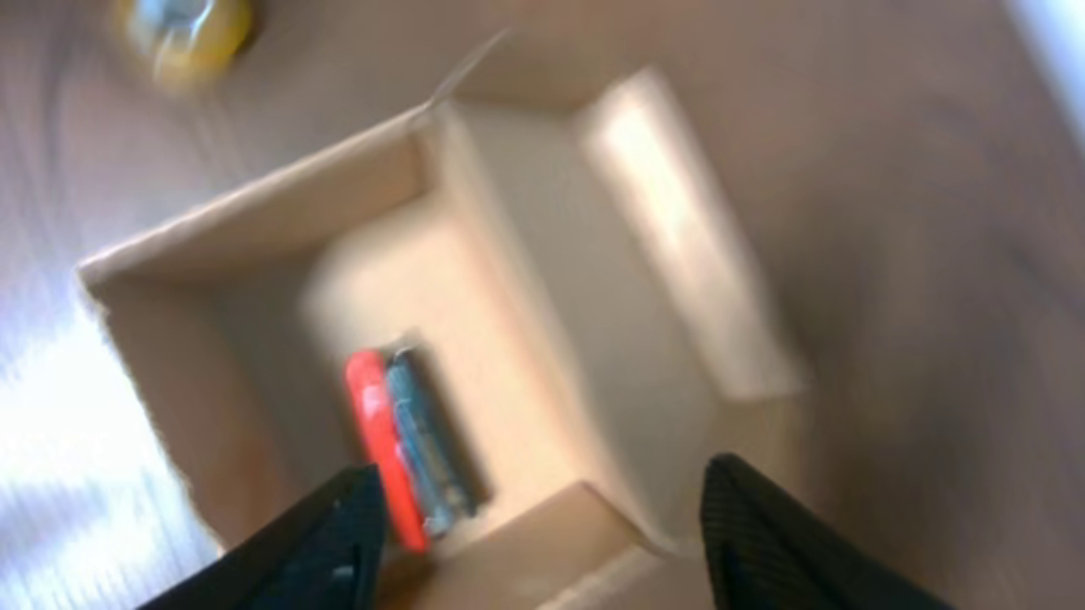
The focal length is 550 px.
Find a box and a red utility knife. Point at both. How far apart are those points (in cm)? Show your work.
Box: pixel (390, 234), depth ≈ 30.6 cm
Red utility knife: pixel (367, 383), depth ≈ 29.7 cm
Offset across the image ≈ 8.2 cm
Depth offset = 30.6 − 29.7 = 0.9 cm
Total distance = √(offset across the image² + depth offset²) = √(8.2² + 0.9²) = 8.2 cm
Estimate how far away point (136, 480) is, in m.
0.279
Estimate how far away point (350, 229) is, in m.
0.295
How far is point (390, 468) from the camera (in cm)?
29.3
